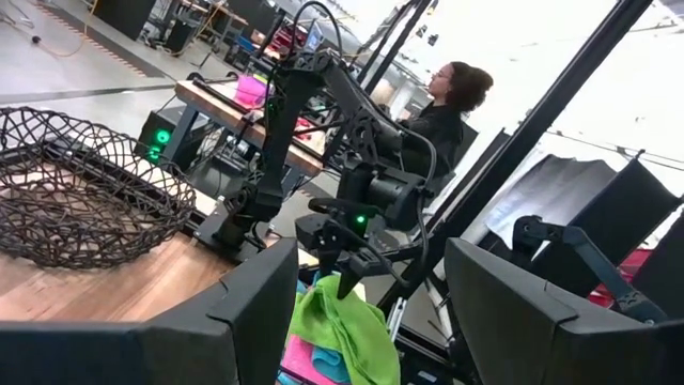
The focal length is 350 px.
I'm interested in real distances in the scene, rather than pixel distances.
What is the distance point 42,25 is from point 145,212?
4.25 m

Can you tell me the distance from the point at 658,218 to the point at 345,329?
7.296 ft

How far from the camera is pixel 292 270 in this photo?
0.09 m

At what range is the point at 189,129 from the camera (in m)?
1.89

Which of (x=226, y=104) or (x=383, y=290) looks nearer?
(x=383, y=290)

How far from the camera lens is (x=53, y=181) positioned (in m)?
0.58

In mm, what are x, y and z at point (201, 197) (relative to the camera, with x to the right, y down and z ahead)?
(-341, 4, 826)

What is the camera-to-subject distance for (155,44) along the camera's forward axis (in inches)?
198.46

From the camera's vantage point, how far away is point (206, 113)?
64.80 inches

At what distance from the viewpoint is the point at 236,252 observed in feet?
2.29

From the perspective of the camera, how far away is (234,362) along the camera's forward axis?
58mm

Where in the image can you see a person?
[450,102]

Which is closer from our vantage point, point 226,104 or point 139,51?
point 226,104

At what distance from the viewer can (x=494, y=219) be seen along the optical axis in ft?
11.53

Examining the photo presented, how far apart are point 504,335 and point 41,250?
1.821 ft

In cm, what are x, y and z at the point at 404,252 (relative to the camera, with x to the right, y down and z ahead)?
(12.3, 11.7, 70.6)

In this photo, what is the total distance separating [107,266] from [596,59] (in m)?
0.85

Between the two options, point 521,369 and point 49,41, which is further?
point 49,41
